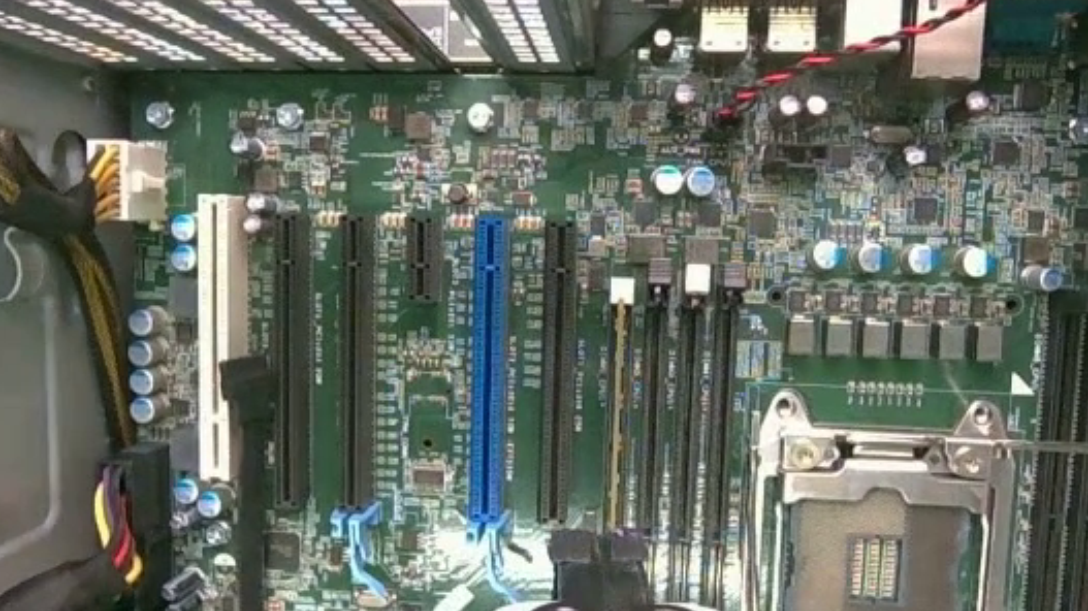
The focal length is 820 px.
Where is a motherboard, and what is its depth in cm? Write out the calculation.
Location: (546, 304)
Opposite edges: (135, 353), (1049, 350)
Span in the image = √((1049 − 135)² + (353 − 350)²) = 914 px
Physical span ≈ 26.9 cm
Depth = focal length × physical span ÷ span in the image = 820 × 26.9 ÷ 914 = 24.1 cm
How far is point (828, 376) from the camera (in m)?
0.235
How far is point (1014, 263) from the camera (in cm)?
22.8
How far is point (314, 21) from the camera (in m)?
0.184
